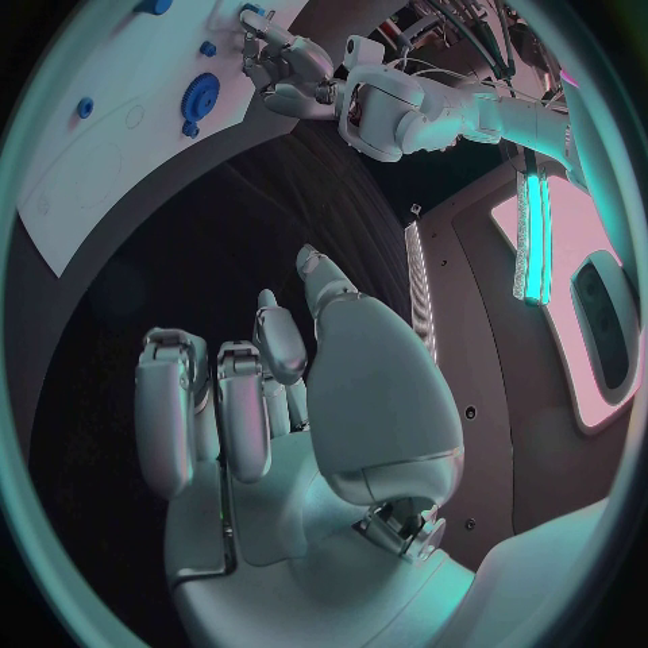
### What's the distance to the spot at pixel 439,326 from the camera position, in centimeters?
approximately 155.7 centimeters

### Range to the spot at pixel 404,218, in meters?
approximately 2.896 meters

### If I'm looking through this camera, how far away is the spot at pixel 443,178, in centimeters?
approximately 213.1 centimeters

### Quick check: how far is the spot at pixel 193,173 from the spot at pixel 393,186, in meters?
approximately 3.201 meters

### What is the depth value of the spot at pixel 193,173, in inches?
approximately 11.1 inches

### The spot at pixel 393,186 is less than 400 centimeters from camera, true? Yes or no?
yes

